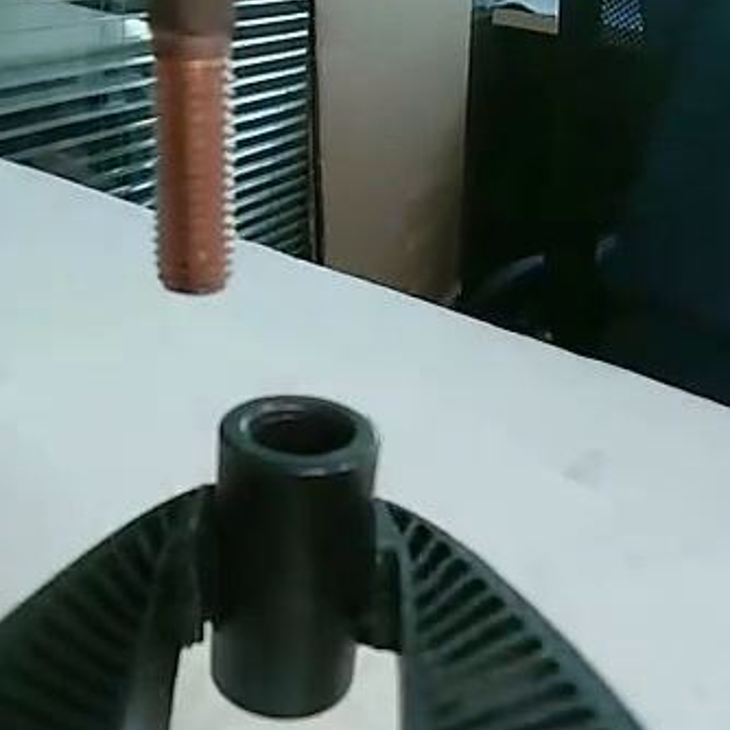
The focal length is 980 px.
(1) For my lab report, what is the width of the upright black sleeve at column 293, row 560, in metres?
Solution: About 0.020 metres
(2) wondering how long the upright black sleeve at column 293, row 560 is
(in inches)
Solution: About 1.6 inches
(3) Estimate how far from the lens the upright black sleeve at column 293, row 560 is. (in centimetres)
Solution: About 11.7 centimetres
